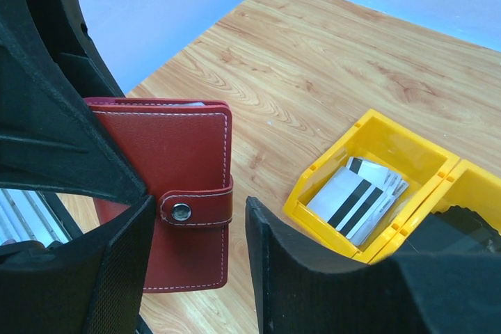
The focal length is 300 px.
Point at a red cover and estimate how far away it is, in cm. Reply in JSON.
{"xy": [172, 138], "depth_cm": 13.5}
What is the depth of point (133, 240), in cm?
10.6
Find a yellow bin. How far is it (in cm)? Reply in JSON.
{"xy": [378, 140], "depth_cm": 42.2}
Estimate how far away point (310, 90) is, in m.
0.541
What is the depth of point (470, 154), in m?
0.427
